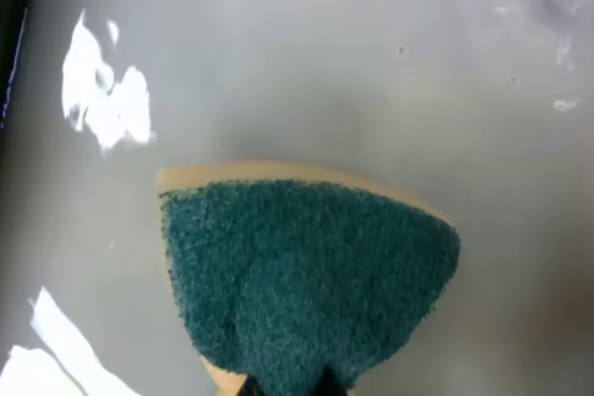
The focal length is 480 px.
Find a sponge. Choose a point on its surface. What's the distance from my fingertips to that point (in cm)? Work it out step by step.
Where the fingertips would meet: pixel (290, 395), depth ≈ 9.5 cm
Sponge: pixel (312, 255), depth ≈ 9.2 cm
Ahead = object depth - fingertip depth = 9.2 - 9.5 = -0.3 cm
Right of the fingertips ≈ 0.4 cm
Down from the fingertips ≈ -2.8 cm
Total distance = √(ahead² + right² + down²) = √((-0.3)² + 0.4² + (-2.8)²) = 2.8 cm
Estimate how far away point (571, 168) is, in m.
0.120
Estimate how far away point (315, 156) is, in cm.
11.9
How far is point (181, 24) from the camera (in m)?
0.113
